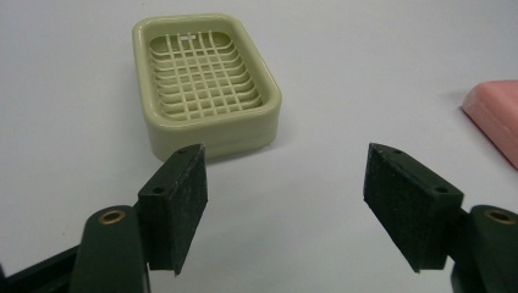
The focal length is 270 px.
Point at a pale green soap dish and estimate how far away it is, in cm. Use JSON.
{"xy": [210, 93], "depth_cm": 18.9}
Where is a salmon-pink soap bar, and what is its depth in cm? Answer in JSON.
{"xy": [490, 106], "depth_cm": 20.4}
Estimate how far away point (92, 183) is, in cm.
15.3
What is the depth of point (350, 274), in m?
0.14
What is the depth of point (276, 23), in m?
0.28
